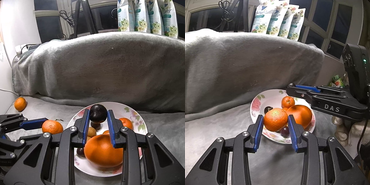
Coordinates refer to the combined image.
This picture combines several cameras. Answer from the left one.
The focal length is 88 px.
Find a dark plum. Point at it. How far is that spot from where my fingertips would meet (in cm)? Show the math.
Where the fingertips would meet: pixel (98, 114), depth ≈ 12.9 cm
Dark plum: pixel (98, 115), depth ≈ 11.1 cm
Forward = object depth - fingertip depth = 11.1 - 12.9 = -1.8 cm
Right of the fingertips ≈ 0.0 cm
Down from the fingertips ≈ -0.3 cm
Total distance = √(forward² + right² + down²) = √((-1.8)² + 0.0² + (-0.3)²) = 1.8 cm
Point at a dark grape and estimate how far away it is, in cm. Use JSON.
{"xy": [80, 151], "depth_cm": 13.5}
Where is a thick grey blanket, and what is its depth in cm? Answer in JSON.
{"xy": [111, 68], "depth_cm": 17.2}
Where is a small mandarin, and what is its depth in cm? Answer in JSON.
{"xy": [126, 122], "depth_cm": 16.3}
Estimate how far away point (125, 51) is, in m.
0.14
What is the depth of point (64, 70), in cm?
20.1
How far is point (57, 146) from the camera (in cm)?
6.5
